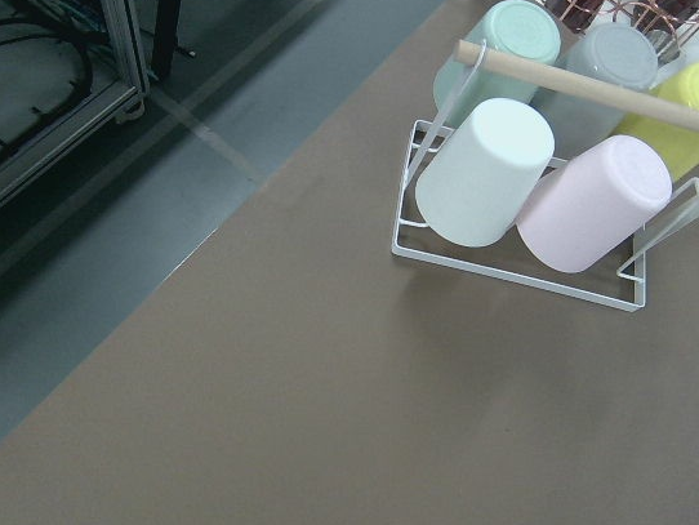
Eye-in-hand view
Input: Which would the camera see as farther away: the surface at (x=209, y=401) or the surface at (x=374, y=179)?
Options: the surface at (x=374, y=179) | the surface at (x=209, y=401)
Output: the surface at (x=374, y=179)
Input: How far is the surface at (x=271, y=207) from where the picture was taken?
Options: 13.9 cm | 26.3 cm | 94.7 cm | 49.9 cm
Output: 49.9 cm
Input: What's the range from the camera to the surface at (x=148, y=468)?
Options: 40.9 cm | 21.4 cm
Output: 40.9 cm
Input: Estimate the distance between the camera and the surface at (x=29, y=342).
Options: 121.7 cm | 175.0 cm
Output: 121.7 cm
